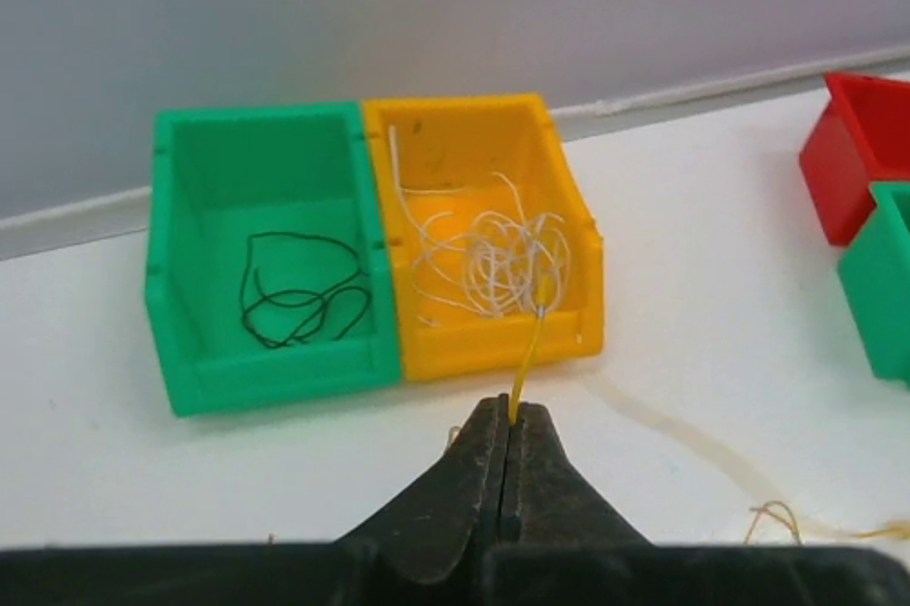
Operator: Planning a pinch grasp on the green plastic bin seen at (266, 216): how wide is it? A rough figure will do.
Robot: approx. 119 mm
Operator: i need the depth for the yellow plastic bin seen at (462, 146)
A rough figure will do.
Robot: approx. 487 mm
